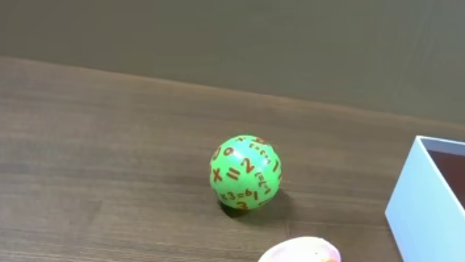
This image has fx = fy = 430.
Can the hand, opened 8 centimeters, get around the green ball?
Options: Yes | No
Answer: Yes
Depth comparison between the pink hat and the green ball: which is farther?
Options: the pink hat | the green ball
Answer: the green ball
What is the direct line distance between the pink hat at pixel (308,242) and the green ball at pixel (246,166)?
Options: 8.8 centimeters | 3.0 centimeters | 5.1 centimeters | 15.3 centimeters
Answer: 8.8 centimeters
